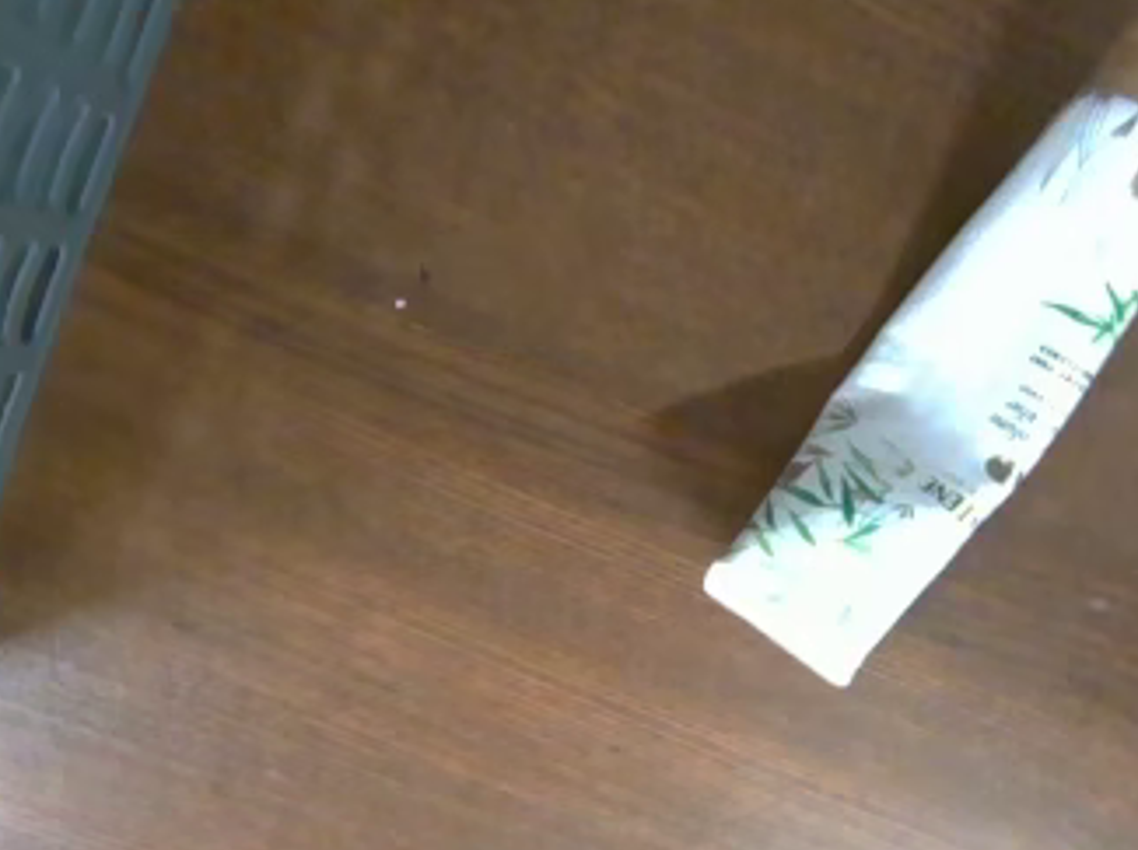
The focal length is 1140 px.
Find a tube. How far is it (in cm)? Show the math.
Pixel: (950, 407)
Opposite edges: (924, 279), (1079, 393)
Size in the image = sqrt((1079 - 924)**2 + (393 - 279)**2) = 192 px
Actual size ~ 5.8 cm
Depth = focal length * actual size / size in the image = 1140 * 5.8 / 192 = 34.4 cm
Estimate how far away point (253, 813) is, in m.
0.376
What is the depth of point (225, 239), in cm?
34.8
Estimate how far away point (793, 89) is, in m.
0.347
